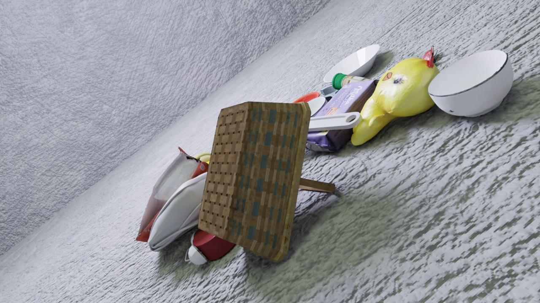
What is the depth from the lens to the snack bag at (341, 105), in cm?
80.7
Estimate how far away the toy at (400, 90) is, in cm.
69.1
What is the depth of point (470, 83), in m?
0.544
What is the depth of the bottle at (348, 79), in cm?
91.3
